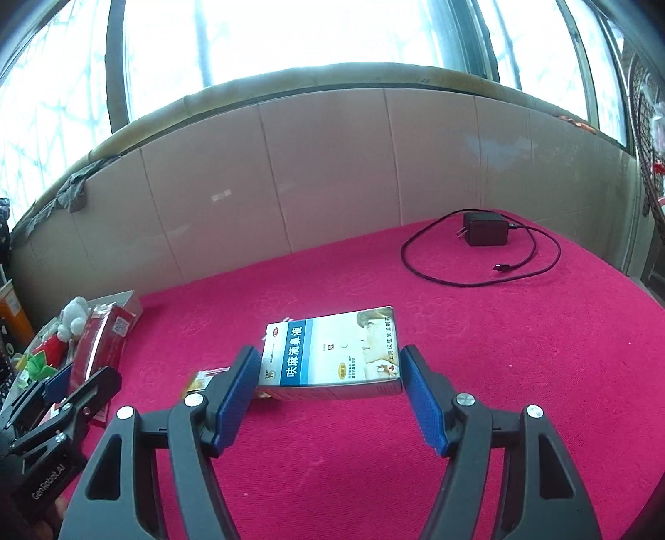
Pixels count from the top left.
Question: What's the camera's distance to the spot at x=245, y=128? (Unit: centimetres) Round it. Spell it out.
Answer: Thirty-one centimetres.

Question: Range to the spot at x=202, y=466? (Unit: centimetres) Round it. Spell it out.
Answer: Four centimetres.

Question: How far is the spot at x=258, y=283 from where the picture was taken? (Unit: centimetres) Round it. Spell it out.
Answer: Thirty-five centimetres.

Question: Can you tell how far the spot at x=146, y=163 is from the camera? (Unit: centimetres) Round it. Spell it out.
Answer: Twenty-nine centimetres.

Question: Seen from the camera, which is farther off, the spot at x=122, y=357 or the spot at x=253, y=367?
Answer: The spot at x=122, y=357.

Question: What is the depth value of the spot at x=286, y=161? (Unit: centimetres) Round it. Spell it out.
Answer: Thirty-five centimetres.

